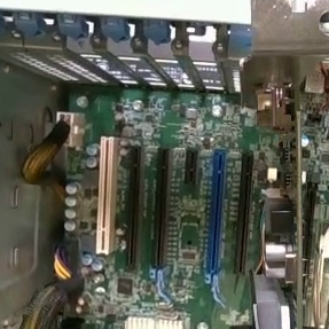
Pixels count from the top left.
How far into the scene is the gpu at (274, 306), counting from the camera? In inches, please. 5.2 in
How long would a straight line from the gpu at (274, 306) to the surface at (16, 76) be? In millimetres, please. 226 mm
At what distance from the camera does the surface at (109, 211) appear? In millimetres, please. 335 mm
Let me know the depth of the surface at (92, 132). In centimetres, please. 35.2 cm
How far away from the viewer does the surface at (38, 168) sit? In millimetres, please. 289 mm
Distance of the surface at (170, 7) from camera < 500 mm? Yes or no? yes
